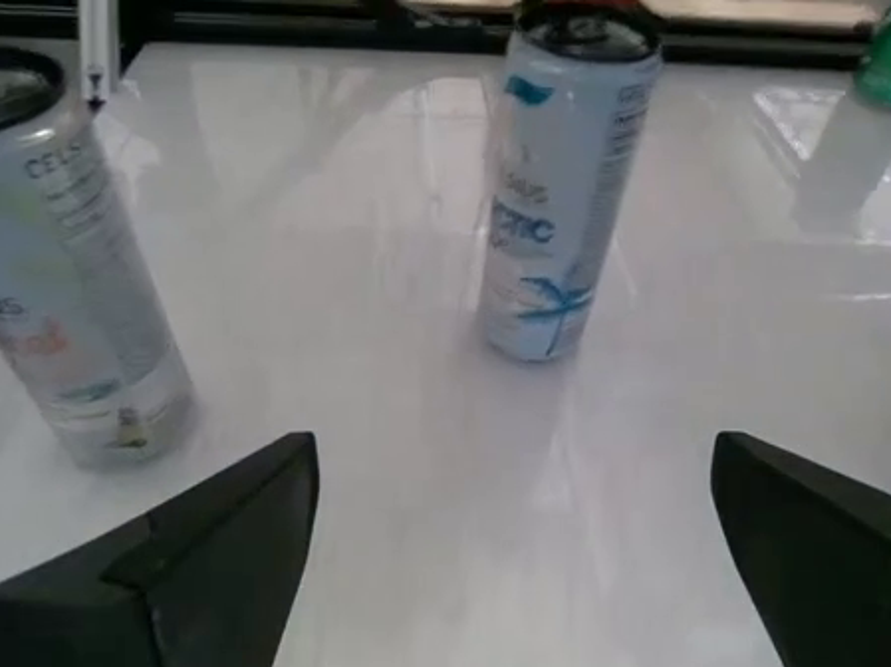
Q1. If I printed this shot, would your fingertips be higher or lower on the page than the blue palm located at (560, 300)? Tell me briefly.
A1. In the shot, the fingertips appear lower than the blue palm located at (560, 300).

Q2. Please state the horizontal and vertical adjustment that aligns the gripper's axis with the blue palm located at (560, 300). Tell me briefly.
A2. Move the gripper 1.4 inches right and 1.0 inches down.

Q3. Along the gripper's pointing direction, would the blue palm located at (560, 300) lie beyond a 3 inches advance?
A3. yes

